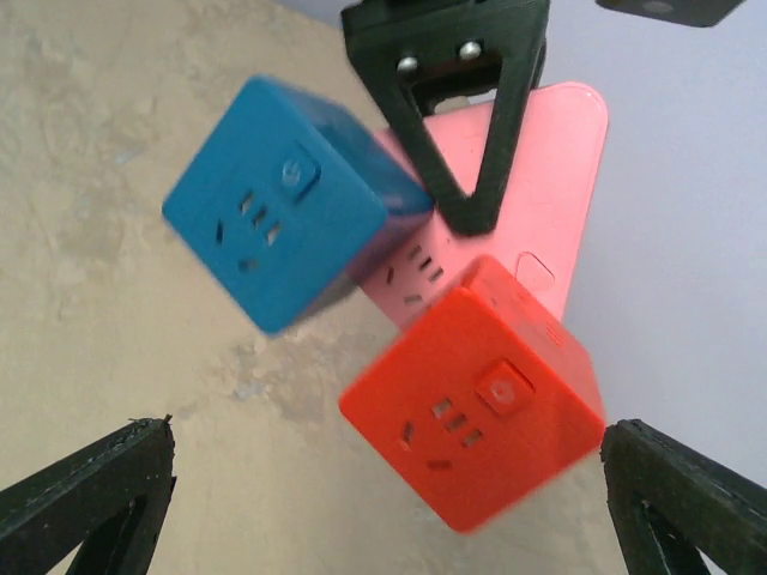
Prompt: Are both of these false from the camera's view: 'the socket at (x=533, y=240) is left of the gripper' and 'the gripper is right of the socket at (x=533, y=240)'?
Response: Yes

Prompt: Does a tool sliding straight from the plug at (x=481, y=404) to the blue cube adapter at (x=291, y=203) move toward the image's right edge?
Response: No

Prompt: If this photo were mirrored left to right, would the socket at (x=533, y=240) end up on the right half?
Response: No

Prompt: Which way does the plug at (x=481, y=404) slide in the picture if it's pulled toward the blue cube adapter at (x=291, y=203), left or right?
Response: Left

